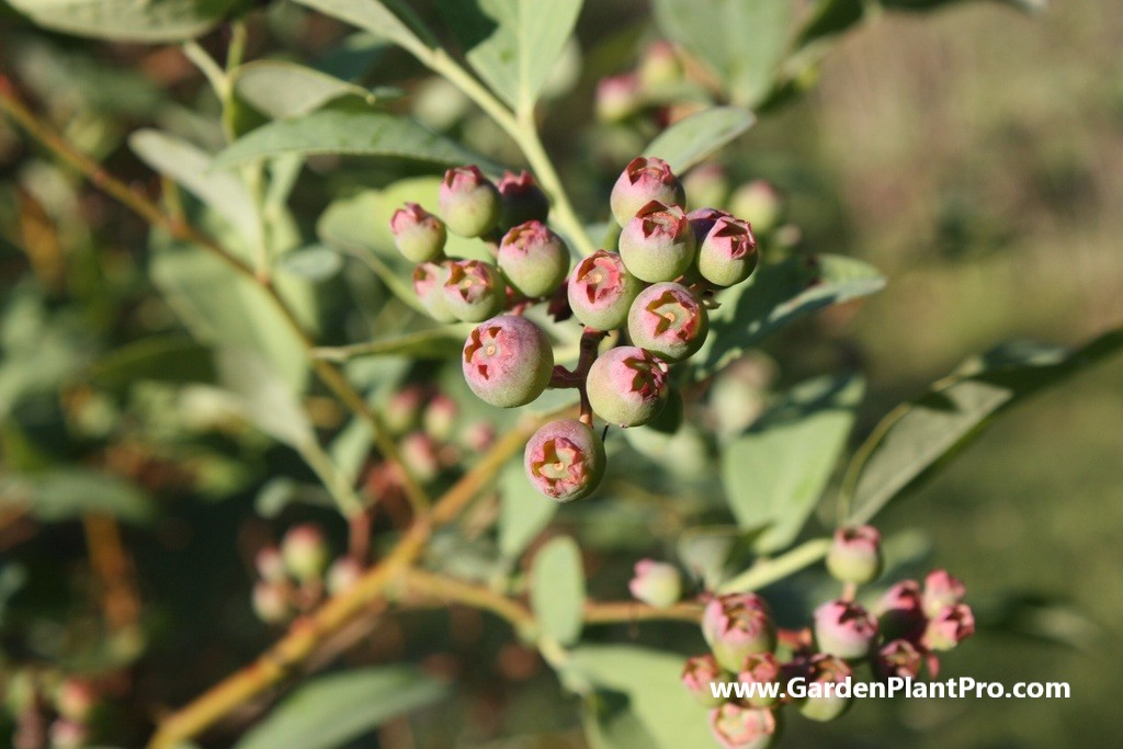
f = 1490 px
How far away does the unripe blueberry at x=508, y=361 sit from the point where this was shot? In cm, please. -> Approximately 15.4 cm
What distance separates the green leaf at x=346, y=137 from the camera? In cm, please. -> Approximately 17.6 cm
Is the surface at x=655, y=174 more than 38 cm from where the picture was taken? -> No
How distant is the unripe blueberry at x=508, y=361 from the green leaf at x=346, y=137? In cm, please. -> Approximately 4.0 cm
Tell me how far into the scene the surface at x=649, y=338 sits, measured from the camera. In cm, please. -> Approximately 15.6 cm
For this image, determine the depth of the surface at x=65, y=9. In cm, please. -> Approximately 19.4 cm
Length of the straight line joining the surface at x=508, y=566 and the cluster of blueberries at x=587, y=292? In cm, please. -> Approximately 8.3 cm
